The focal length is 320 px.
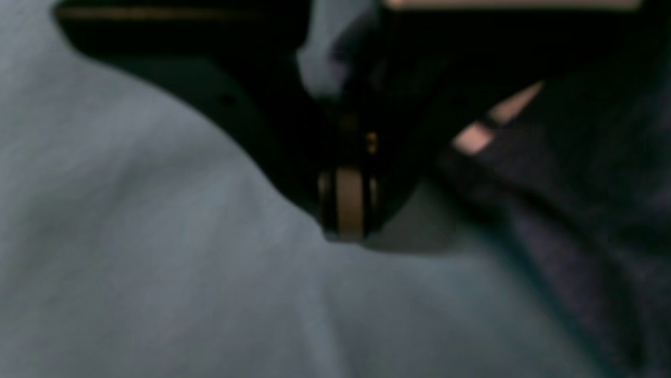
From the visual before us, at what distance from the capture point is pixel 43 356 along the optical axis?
0.330ft

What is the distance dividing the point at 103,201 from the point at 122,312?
36 mm

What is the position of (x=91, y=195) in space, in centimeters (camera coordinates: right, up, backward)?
(-7.8, -0.2, -10.4)

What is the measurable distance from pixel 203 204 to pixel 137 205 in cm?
2.0

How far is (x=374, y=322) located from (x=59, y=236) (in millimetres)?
105

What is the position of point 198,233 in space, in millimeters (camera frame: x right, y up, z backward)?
(-45, -15, -106)

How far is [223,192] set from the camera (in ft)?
0.351

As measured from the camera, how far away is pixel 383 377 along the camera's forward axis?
107 millimetres

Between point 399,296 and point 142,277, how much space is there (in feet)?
0.279

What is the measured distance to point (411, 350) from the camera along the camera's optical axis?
108mm

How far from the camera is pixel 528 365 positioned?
0.365 ft

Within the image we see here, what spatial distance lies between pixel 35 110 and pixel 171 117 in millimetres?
43

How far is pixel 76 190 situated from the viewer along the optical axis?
0.104 m

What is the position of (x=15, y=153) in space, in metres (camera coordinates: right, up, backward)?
(-0.103, 0.011, -0.104)

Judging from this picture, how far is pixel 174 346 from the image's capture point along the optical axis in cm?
10.3

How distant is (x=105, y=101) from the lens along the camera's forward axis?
10.6cm

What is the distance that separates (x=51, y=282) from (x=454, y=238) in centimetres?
13.3

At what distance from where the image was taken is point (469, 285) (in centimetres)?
11.2
